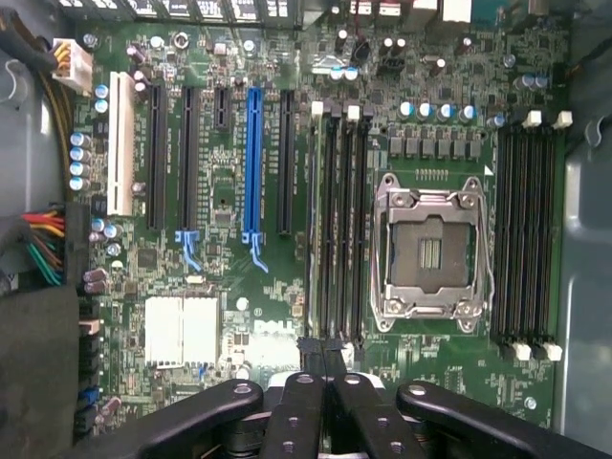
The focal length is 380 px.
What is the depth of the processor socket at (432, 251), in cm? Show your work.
Real size ≈ 8.4 cm
Edge pixels: (431, 318), (433, 189)
Size in the image = √((433 − 431)² + (318 − 189)²) = 129 px
Distance = focal length × real size ÷ size in the image = 380 × 8.4 ÷ 129 = 24.7 cm
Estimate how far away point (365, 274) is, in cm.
24.5
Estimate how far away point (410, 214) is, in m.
0.238
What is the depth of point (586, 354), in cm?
23.1
